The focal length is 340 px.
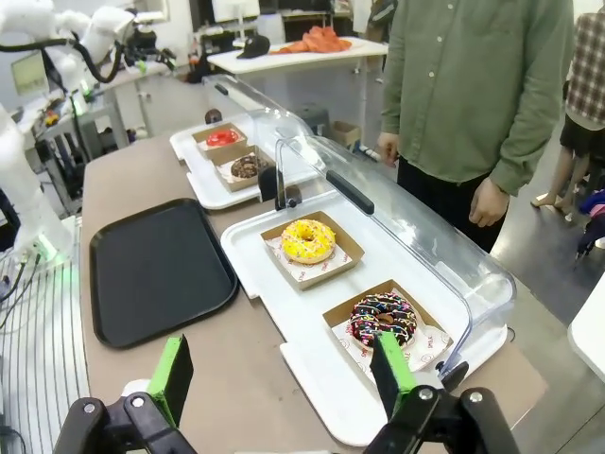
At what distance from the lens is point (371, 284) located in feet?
1.711

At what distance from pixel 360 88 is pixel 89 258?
253.6 centimetres

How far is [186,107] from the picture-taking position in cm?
320.4

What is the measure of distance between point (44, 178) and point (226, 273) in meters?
2.491

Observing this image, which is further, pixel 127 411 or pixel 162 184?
pixel 162 184

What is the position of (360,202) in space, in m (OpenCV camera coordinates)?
(0.071, -0.039, 0.383)

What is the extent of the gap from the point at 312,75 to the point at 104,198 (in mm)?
2241

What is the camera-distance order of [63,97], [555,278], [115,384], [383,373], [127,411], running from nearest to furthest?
[127,411] < [383,373] < [115,384] < [555,278] < [63,97]

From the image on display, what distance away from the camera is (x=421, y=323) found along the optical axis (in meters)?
0.452

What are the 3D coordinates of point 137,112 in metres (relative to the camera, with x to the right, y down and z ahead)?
(-1.519, -1.193, 2.892)

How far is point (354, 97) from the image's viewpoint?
2.796 meters

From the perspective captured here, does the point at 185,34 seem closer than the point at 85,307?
No

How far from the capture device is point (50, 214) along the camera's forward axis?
790mm

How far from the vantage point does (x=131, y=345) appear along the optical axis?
1.541ft

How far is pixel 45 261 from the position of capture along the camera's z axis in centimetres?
80.4

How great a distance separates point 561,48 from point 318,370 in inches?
25.30

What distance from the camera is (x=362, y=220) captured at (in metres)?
0.636

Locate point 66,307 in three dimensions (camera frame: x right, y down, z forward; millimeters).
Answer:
(-537, 163, 667)

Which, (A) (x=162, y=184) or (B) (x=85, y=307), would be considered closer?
(B) (x=85, y=307)

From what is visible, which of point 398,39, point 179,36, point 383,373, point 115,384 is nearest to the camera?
point 383,373

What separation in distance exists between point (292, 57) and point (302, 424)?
2175mm

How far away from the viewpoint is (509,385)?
376mm

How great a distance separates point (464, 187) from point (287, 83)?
2.222m
